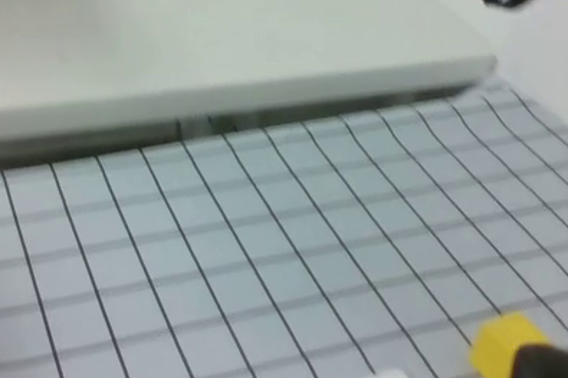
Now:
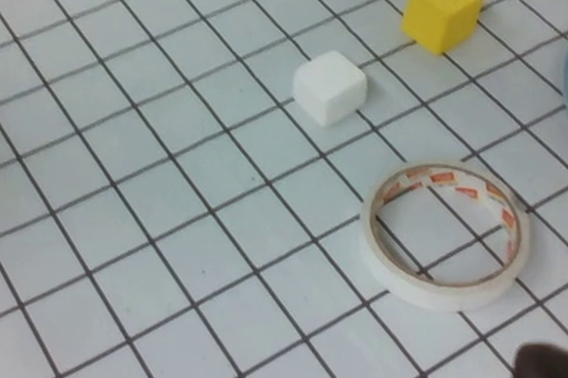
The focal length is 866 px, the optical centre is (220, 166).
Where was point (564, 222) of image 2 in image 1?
out of view
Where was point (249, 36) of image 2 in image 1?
[317, 334]
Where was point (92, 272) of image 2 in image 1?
out of view
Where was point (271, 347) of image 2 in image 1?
out of view
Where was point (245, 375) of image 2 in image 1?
out of view
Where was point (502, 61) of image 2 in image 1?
out of view
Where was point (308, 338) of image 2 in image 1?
out of view
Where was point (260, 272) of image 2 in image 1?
out of view
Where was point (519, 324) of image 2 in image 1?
out of view
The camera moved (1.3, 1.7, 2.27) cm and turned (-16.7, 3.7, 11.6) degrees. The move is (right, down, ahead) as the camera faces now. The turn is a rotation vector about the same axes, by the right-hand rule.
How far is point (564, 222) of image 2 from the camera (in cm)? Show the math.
Match in image 1: out of view, so can't triangulate
Depth by eye ≈ 50.3 cm
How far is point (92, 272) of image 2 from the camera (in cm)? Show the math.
Match in image 1: out of view, so can't triangulate
Depth by eye ≈ 48.2 cm
